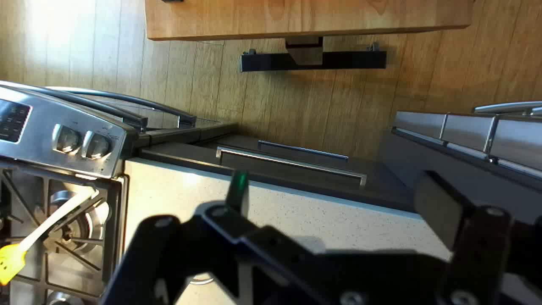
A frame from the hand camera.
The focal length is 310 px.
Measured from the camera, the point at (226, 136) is 134.3 centimetres away.
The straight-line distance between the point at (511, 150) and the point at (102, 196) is 75.6 centimetres.
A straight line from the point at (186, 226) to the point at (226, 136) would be 124.2 centimetres long.
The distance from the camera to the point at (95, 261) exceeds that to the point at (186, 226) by 60.3 centimetres.
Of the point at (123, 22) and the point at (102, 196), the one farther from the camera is the point at (123, 22).
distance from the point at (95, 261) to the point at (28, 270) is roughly 14.5 centimetres
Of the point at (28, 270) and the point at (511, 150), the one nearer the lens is the point at (511, 150).
